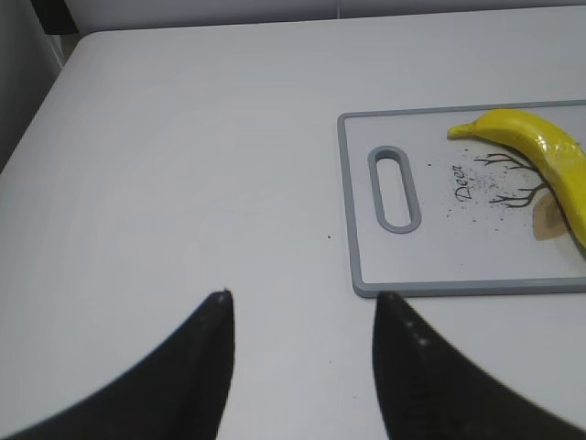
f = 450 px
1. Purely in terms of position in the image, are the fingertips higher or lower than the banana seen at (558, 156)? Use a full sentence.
The fingertips are lower in the image.
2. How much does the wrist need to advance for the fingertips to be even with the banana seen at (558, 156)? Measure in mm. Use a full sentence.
Depth-wise, along the approach, the banana seen at (558, 156) lies in front of the fingers by 298 mm.
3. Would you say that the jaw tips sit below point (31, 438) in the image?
No.
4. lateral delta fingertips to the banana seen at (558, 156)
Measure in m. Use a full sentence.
The lateral move that lines the hand up with the banana seen at (558, 156) is 0.233 m to the right.
